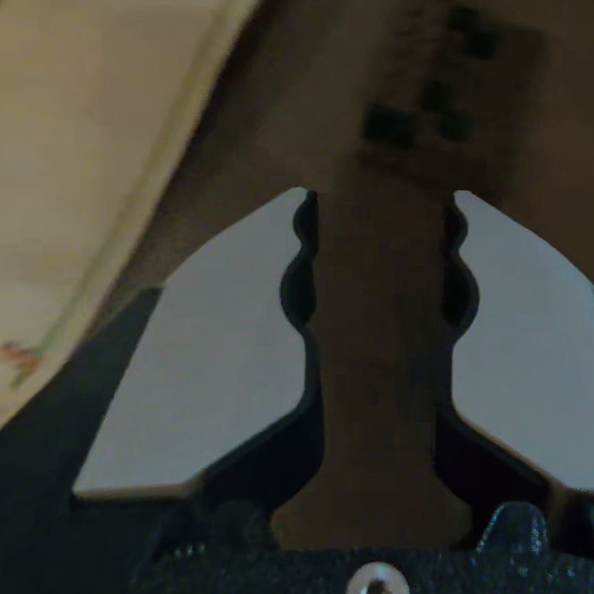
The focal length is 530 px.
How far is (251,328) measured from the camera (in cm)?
8.8

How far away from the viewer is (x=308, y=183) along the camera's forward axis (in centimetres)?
17.2

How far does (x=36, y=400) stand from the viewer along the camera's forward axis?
0.266 feet

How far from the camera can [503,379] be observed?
7.4 centimetres

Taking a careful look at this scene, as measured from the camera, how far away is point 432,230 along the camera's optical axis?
16.3 centimetres

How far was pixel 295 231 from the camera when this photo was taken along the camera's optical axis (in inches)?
4.38

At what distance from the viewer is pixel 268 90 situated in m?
0.179

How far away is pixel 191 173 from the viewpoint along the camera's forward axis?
0.591ft

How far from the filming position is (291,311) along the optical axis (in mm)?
98

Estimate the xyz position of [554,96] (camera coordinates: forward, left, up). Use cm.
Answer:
(16.0, -8.7, 6.9)
